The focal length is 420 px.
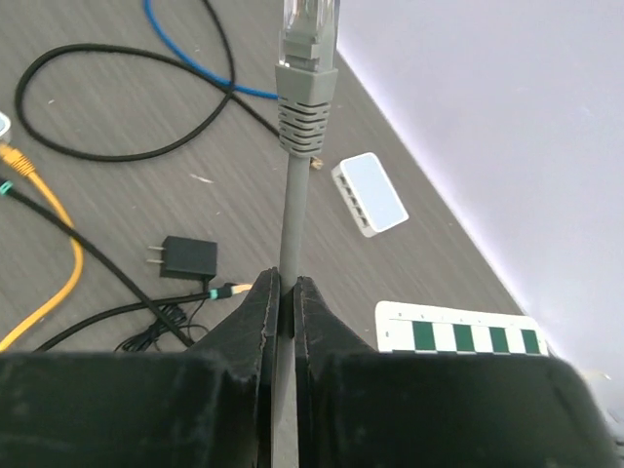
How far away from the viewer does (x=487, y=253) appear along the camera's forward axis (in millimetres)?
671

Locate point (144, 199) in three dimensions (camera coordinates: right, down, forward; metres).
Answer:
(-0.166, -0.034, 0.411)

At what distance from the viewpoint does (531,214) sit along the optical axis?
0.61 meters

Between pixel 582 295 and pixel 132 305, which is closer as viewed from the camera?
pixel 132 305

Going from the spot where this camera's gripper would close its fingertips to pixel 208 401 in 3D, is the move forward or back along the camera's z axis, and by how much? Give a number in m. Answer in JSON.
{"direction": "back", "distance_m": 0.112}

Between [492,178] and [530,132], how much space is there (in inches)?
3.34

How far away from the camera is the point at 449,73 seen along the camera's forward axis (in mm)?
585

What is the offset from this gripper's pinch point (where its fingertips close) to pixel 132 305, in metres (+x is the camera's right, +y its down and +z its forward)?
(-0.150, 0.046, 0.216)

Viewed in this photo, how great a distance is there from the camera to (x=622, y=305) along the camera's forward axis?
23.49 inches

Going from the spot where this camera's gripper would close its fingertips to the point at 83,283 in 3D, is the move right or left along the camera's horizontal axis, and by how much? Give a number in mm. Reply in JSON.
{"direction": "left", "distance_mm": 190}

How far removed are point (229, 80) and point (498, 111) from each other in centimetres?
35.5

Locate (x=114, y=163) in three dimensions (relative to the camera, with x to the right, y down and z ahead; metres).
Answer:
(-0.195, -0.070, 0.408)

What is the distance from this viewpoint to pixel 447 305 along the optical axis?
23.09 inches

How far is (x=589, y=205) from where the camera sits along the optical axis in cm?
55.9

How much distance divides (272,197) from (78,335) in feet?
0.81

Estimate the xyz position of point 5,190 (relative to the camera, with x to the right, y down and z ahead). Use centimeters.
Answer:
(-25.2, -3.6, 33.4)

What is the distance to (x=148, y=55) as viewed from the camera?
0.47 m

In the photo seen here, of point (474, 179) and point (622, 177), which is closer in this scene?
point (622, 177)

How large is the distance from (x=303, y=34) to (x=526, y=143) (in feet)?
1.83

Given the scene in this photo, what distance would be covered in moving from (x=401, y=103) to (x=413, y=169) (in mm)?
102

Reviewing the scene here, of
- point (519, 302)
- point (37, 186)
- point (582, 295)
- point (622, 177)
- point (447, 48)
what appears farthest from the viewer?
point (519, 302)

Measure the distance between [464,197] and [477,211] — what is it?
28mm

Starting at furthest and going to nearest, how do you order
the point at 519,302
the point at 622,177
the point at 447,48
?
1. the point at 519,302
2. the point at 447,48
3. the point at 622,177

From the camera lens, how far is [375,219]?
54.0 centimetres

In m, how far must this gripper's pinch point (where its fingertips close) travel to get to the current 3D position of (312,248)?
0.35

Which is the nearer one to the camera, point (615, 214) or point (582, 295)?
point (615, 214)

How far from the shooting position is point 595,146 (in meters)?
0.52
